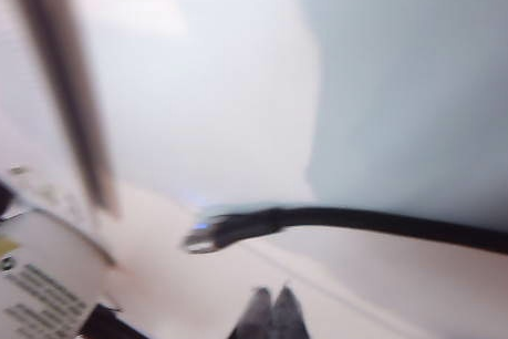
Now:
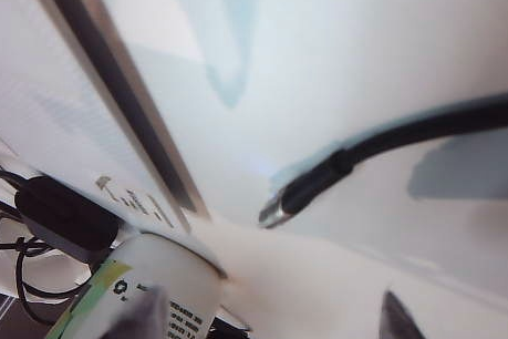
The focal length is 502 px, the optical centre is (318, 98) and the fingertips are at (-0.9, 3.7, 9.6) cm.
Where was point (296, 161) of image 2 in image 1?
[232, 203]
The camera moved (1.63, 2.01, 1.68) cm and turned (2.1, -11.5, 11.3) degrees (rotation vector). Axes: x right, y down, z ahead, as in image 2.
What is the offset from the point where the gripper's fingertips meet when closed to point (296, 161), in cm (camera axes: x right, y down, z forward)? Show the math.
In image 1: (232, 203)
Lens distortion: small
Corrected for the turn = (232, 203) rotated by (-2.1, 11.5, -11.3) degrees = (357, 226)
Parallax in y = 226 - 161 = 65 px
Pixels from centre = 226 - 98 = 128 px
Depth = (focal length * move down - pixels from centre * move ahead) / parallax = (502 * 2.01 - 128 * 1.68) / 65 = (1009.02 - 215.04) / 65 = 793.98 / 65 = 12.2 cm
Right of the camera = (x - centre x) * depth / focal length = (296 - 318) * 12.2 / 502 = -0.5 cm
Down from the camera = (y - centre y) * depth / focal length = (161 - 98) * 12.2 / 502 = 1.5 cm
From the fingertips = (right, down, depth) - fingertips = (-0.5, 1.5, 12.2) - (-0.9, 3.7, 9.6) = (0.4, -2.2, 2.6) cm
Would the fingertips close on that exact spot? no
